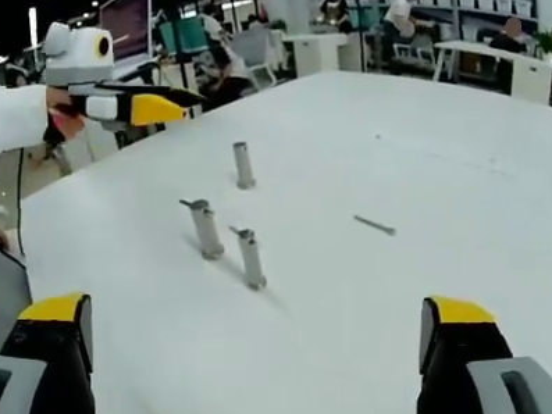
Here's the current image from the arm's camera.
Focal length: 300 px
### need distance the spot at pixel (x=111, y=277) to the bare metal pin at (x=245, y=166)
22.6cm

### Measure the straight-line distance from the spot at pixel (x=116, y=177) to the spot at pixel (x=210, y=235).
32.1cm

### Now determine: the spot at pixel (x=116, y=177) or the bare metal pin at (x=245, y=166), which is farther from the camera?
The spot at pixel (x=116, y=177)

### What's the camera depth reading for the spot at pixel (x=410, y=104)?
66.2cm

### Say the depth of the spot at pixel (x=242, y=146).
38.4cm

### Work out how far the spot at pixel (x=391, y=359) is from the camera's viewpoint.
19.0cm

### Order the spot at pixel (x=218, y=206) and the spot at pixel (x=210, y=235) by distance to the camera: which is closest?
The spot at pixel (x=210, y=235)

